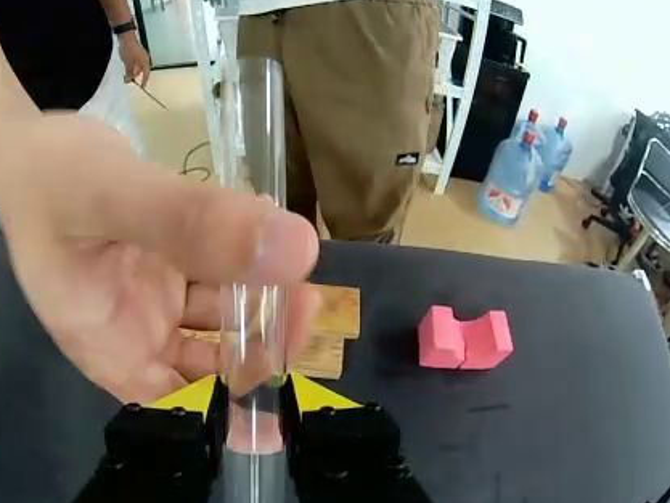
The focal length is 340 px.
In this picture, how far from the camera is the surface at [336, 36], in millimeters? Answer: ~422 millimeters.
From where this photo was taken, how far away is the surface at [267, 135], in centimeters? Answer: ~9.9 centimeters.
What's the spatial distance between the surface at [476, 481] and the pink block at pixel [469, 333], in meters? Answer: ~0.134 meters.
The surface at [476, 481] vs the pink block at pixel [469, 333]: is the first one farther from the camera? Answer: No.
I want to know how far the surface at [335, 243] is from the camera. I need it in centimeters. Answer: ~37.1 centimeters.
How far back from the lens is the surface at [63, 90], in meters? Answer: ~0.413 meters.
